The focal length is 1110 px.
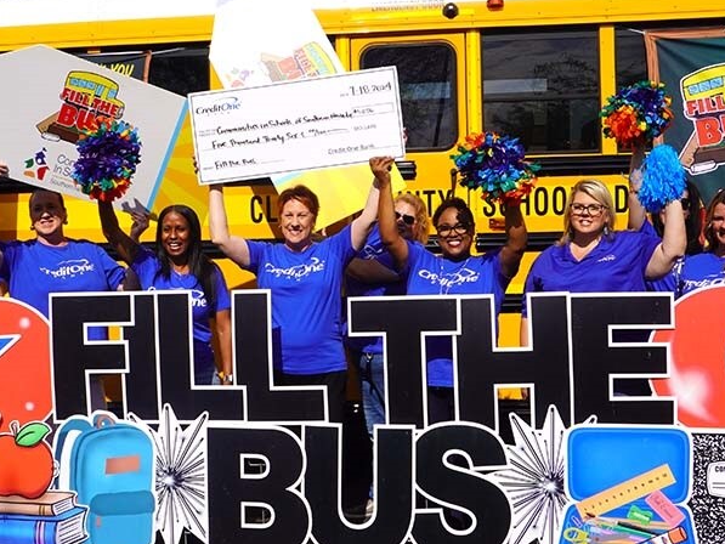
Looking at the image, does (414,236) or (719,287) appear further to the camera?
(414,236)

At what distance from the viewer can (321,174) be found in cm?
649

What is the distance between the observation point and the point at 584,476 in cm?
485

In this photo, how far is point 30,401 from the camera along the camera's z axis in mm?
5139

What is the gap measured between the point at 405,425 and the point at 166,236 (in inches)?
62.2

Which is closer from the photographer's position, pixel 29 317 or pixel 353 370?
pixel 29 317

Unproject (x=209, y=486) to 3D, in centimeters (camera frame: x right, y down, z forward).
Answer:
(-70, 98, 503)

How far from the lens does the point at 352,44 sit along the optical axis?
6.85m

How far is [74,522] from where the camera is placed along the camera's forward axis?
509 centimetres

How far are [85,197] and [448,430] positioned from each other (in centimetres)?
228

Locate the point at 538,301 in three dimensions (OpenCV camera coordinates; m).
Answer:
(0.77, 0.13, 4.94)

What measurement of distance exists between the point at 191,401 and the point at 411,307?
1097mm

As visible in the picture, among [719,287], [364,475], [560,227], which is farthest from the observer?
[560,227]

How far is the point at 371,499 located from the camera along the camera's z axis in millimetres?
5127

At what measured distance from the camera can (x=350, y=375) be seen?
683 centimetres

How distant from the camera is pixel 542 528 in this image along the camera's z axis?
16.0 feet

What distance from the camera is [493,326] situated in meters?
4.96

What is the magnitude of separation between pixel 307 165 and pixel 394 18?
1748mm

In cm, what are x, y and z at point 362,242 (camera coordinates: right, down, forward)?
(0, -15, 545)

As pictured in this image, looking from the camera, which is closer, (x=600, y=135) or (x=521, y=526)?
(x=521, y=526)

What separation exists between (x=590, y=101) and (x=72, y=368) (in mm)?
3460

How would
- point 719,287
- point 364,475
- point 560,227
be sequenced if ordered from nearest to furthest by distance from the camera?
point 719,287, point 364,475, point 560,227

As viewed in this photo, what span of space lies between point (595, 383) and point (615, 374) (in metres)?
0.09
